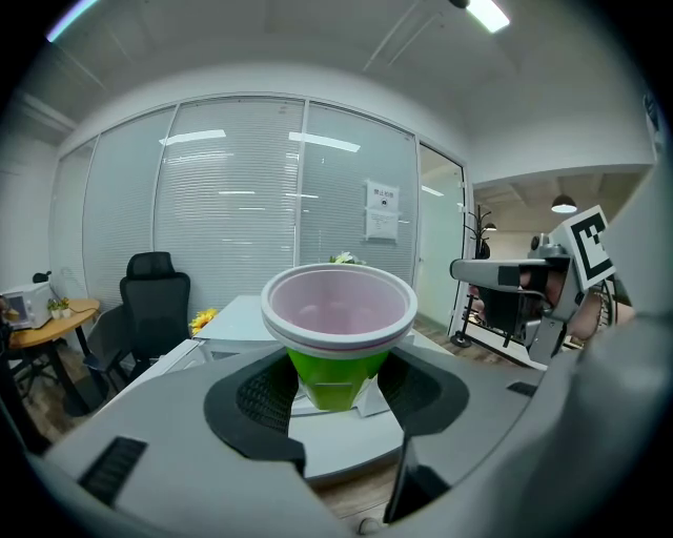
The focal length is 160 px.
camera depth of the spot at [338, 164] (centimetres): 113.4
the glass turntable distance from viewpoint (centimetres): Glass turntable not visible.
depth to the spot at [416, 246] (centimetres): 146.3
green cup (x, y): [338, 314]
